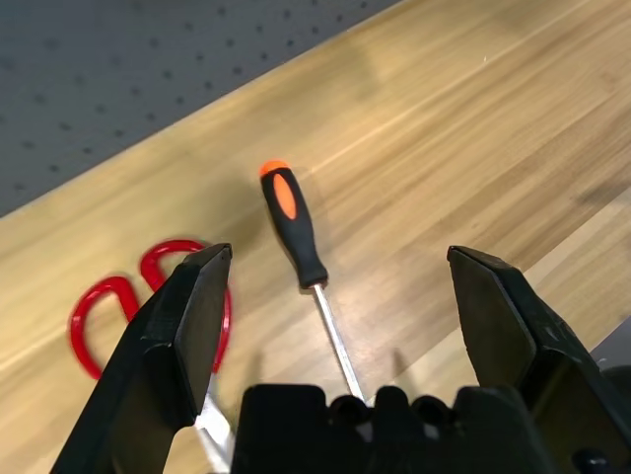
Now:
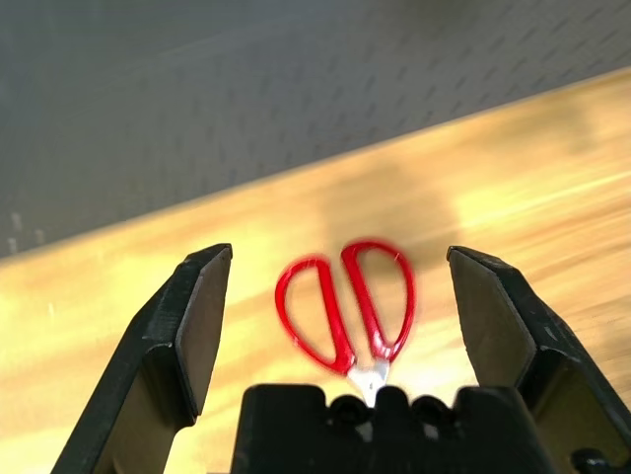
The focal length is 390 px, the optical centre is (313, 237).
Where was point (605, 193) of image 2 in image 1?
[393, 135]
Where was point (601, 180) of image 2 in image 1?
[388, 123]
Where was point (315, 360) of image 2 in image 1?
hidden
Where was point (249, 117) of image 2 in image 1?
out of view
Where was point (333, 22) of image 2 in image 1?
out of view
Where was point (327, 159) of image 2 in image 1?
[102, 159]
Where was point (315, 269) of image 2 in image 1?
[113, 293]
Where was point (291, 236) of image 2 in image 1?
[79, 261]
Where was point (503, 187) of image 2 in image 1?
[300, 149]
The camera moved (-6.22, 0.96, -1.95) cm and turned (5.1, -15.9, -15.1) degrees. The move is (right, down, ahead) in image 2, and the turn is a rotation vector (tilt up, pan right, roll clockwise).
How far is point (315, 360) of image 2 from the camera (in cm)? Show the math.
In image 1: hidden, so can't triangulate
Depth ≈ 24.0 cm
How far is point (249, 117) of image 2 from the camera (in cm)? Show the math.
In image 1: out of view, so can't triangulate
Depth ≈ 26.5 cm
